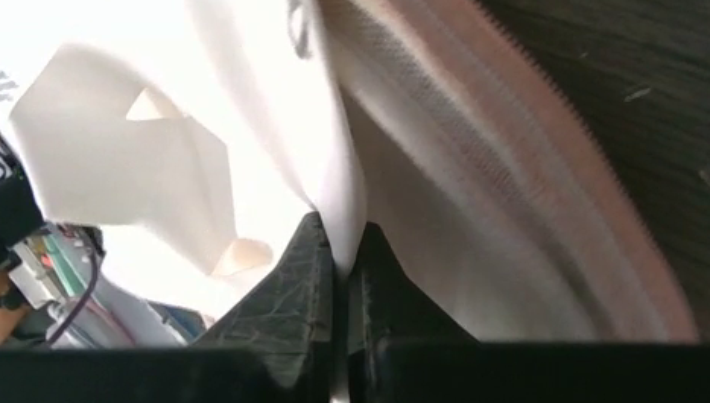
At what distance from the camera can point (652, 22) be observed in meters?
0.087

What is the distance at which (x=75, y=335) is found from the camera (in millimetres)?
1042

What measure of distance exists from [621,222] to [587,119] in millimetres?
17

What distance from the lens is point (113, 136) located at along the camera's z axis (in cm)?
17.0

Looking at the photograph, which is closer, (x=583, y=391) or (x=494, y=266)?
(x=583, y=391)

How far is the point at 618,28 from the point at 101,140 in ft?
0.431

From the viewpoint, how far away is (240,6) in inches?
4.53

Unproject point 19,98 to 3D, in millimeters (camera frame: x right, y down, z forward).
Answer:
(-88, -27, 170)

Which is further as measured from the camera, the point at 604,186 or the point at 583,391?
the point at 604,186

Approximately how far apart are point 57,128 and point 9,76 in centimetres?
1.8

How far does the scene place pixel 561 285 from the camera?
0.368ft

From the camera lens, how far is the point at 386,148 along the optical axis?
0.383ft

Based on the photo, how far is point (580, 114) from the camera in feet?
0.348

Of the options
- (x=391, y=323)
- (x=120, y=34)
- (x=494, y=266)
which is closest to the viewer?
(x=391, y=323)

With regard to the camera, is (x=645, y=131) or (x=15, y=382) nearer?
(x=15, y=382)

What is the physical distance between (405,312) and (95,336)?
0.998 meters

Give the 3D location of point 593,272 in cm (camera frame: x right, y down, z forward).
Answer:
(3.8, 1.1, 10.7)

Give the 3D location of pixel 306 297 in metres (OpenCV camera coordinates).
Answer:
(-0.007, 0.014, 0.097)

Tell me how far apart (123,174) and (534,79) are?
4.67 inches

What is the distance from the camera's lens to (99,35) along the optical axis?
0.148 m

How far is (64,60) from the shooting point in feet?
0.512

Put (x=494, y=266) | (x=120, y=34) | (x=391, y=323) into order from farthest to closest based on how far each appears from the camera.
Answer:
1. (x=120, y=34)
2. (x=494, y=266)
3. (x=391, y=323)

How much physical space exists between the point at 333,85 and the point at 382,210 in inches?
1.10
